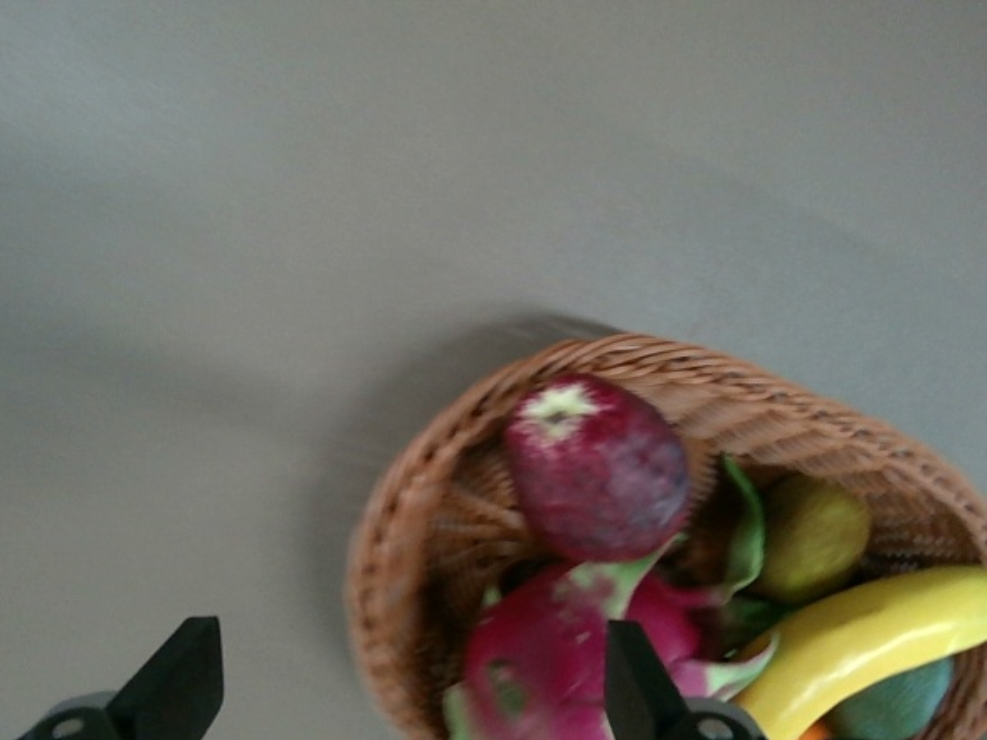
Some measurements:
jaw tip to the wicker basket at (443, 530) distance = 15.7 centimetres
